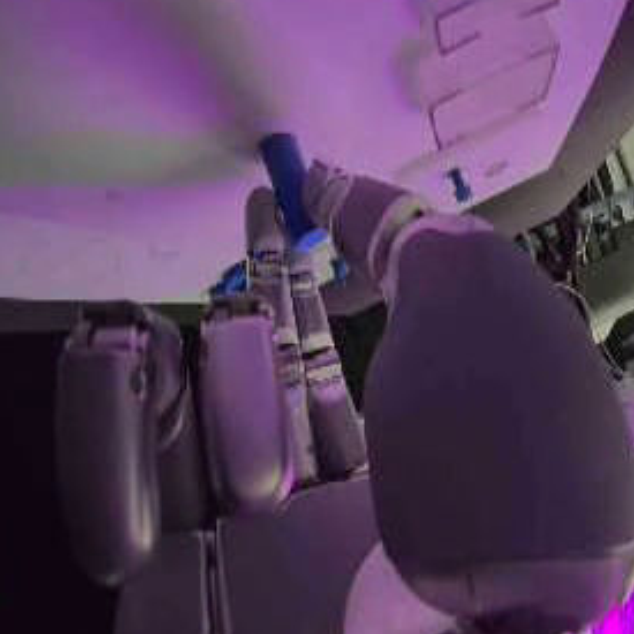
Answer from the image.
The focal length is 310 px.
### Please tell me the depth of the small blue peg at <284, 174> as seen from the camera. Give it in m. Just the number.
0.127

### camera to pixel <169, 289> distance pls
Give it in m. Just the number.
0.257

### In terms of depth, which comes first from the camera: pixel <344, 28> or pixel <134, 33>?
pixel <134, 33>

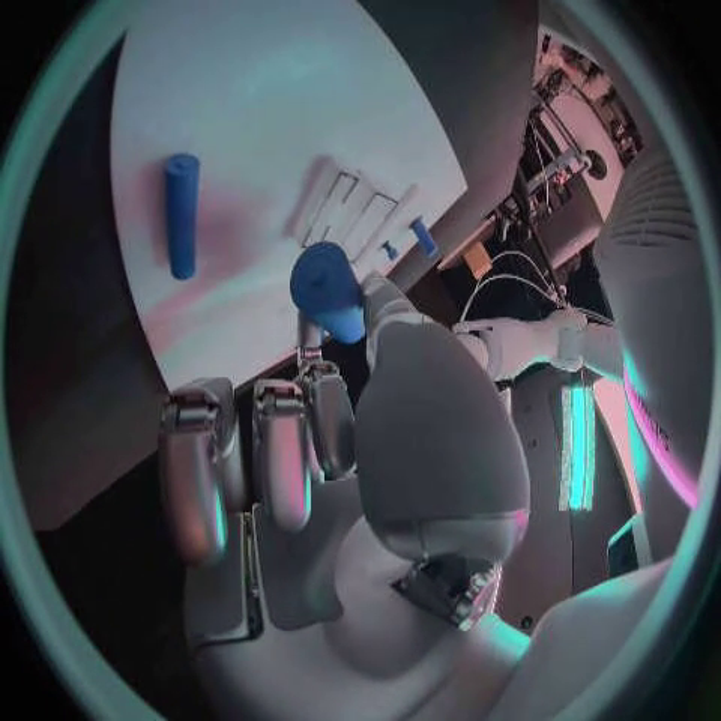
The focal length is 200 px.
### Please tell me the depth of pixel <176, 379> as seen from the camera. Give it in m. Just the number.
0.160

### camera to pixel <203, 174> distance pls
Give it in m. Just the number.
0.061

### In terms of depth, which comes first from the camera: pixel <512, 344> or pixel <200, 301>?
pixel <200, 301>

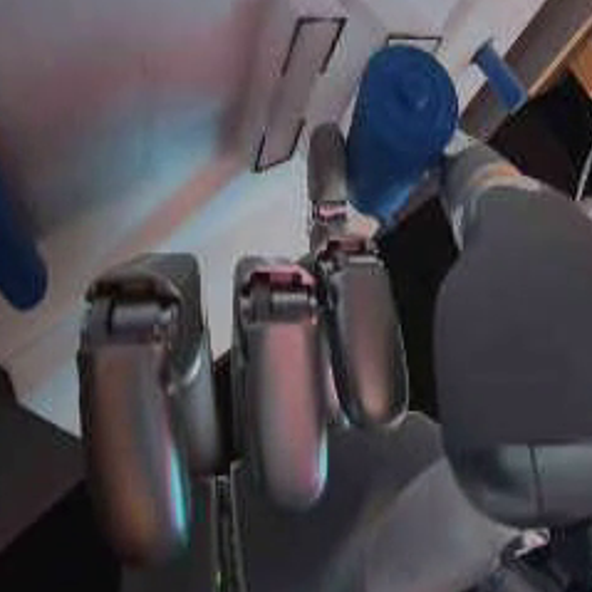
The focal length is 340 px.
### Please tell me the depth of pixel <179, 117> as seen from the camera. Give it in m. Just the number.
0.099

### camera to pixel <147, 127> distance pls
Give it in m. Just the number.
0.093

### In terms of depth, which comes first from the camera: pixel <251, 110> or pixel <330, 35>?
pixel <330, 35>

